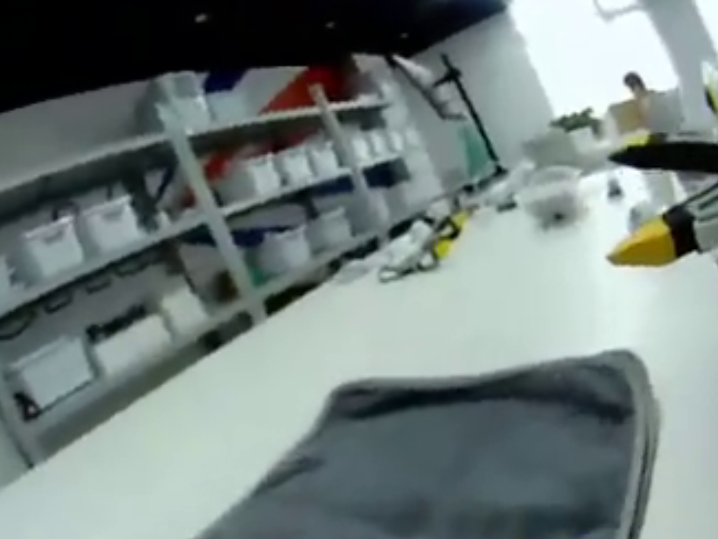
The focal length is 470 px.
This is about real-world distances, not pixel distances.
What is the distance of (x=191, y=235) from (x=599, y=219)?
2.832 m

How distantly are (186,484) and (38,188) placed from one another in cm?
223.7

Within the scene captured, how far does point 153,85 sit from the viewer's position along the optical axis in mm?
2653

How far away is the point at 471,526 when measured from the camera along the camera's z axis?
10.41 inches

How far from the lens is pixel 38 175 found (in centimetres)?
187.7

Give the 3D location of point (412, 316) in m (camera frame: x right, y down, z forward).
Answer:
(0.093, 0.081, 0.819)

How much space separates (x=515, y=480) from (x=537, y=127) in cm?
602.9

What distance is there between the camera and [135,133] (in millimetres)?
3058

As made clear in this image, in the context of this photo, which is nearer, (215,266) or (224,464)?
(224,464)

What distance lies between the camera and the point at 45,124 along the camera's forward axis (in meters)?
2.525

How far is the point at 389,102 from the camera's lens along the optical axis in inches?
186.91

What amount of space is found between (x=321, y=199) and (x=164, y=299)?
2.089m

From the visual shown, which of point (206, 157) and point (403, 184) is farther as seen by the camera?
point (403, 184)

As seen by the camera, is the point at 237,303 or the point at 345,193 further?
the point at 345,193

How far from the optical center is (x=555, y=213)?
41.74 inches

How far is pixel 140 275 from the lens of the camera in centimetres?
281.1

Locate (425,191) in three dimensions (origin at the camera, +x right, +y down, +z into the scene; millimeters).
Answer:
(747, -880, 5180)
